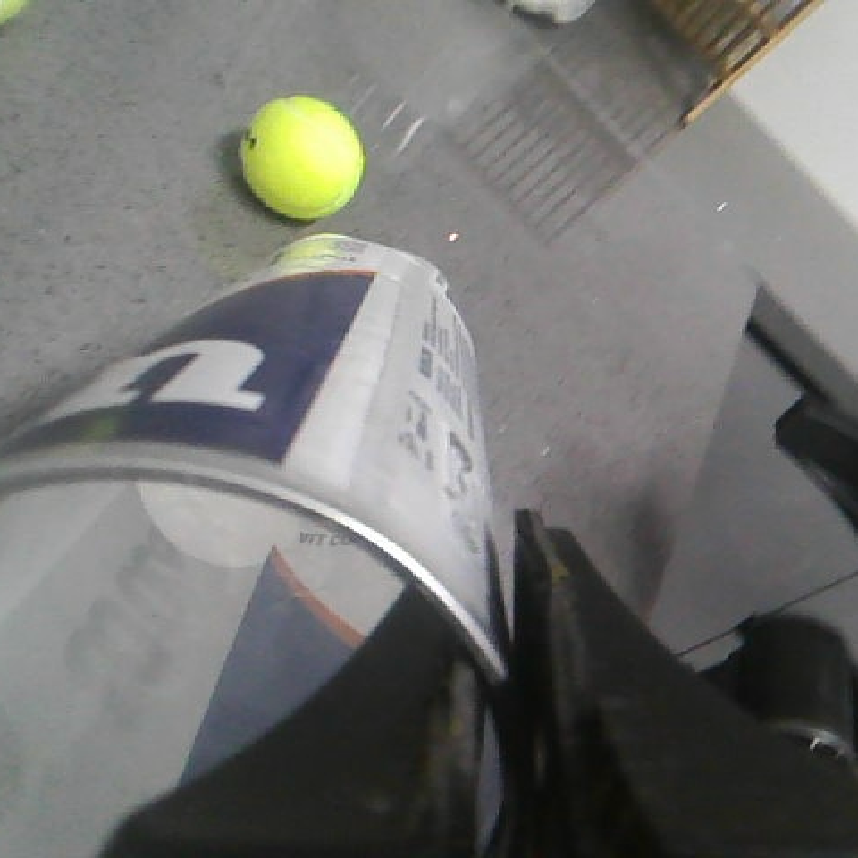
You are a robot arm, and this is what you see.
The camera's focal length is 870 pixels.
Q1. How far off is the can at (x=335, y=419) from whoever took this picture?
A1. Approximately 10.4 cm.

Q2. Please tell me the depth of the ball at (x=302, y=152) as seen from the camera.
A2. Approximately 45.8 cm.

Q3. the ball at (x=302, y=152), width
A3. Approximately 6.3 cm.

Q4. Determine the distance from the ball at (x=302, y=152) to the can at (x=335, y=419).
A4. Approximately 38.5 cm.

